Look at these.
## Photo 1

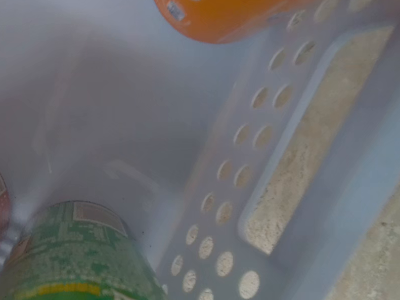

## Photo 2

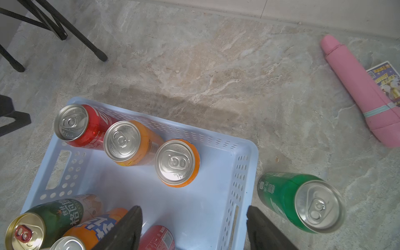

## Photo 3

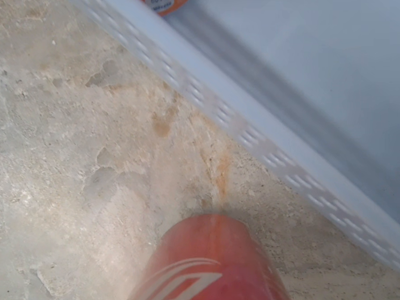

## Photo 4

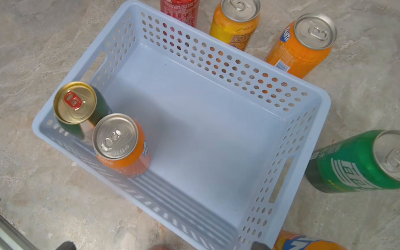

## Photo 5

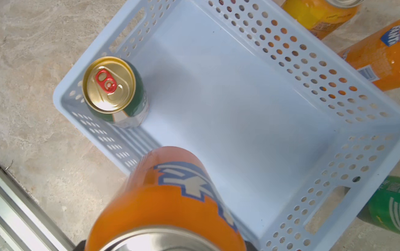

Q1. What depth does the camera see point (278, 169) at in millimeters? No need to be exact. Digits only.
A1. 330

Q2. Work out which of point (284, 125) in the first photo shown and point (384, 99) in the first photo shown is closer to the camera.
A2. point (384, 99) in the first photo shown

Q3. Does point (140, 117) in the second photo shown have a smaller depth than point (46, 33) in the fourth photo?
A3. yep

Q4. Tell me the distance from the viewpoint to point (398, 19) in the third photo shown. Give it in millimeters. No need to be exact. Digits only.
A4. 173

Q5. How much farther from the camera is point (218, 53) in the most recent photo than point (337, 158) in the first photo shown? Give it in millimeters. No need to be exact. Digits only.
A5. 220

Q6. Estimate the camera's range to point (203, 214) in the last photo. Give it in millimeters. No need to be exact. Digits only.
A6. 74

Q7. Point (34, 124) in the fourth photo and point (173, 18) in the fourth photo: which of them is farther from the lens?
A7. point (173, 18) in the fourth photo

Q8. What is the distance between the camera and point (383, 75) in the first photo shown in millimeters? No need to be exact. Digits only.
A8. 117

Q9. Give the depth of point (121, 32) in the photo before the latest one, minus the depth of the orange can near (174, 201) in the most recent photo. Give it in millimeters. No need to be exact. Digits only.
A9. 259

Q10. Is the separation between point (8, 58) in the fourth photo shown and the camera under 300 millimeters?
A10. nope

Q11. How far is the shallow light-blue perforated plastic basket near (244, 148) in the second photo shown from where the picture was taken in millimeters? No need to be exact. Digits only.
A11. 232

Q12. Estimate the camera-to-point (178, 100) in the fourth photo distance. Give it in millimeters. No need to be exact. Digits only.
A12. 367

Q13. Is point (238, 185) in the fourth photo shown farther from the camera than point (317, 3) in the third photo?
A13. yep

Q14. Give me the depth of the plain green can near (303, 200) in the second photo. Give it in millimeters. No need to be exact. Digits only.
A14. 167

